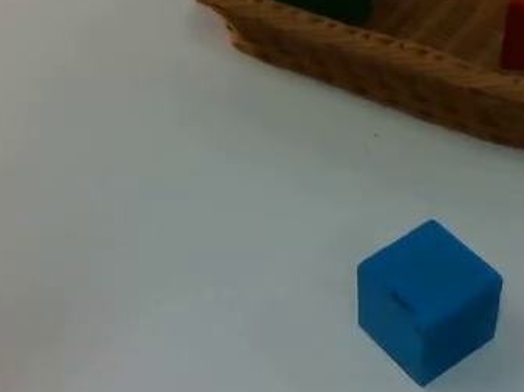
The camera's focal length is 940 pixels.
Prompt: Please check if the blue cube located at (427,290)'s width goes beyond 10 cm.
Response: No.

Prompt: What's the distance to the blue cube located at (427,290) from the camera position? [cm]
Response: 43.5

